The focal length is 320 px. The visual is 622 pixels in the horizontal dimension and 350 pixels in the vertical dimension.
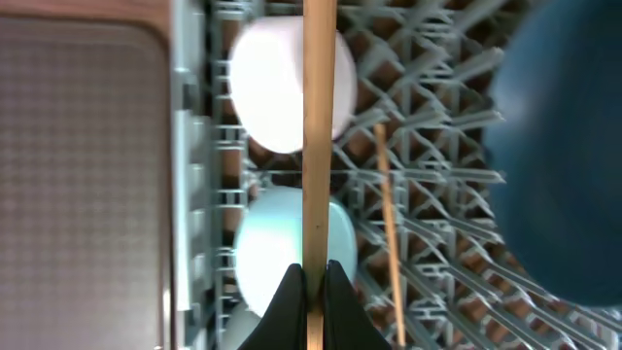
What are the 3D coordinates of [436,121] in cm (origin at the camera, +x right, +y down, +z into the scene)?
(13.5, -5.5, 33.1)

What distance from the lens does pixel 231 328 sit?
0.290 meters

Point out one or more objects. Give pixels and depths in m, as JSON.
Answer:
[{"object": "wooden chopstick", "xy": [319, 136], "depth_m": 0.078}, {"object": "dark blue bowl", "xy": [563, 146], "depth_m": 0.253}]

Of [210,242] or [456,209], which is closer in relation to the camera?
[210,242]

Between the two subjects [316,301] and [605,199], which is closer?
[316,301]

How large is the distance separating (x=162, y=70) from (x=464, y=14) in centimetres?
32.2

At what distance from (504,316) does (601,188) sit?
7.84 inches

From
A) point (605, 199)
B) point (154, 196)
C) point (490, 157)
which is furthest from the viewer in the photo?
point (154, 196)

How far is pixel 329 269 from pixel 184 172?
7.74 inches

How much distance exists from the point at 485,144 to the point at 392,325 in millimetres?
219

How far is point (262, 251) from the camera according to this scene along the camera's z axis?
23.6 centimetres

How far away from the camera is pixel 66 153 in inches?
12.94

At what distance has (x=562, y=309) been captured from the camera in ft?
1.206

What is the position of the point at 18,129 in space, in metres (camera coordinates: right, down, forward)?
(-0.300, -0.045, 0.324)

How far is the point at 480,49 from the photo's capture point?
13.52 inches

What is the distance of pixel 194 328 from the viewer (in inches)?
10.53

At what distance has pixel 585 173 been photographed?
23.6 cm

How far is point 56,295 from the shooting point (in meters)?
0.335
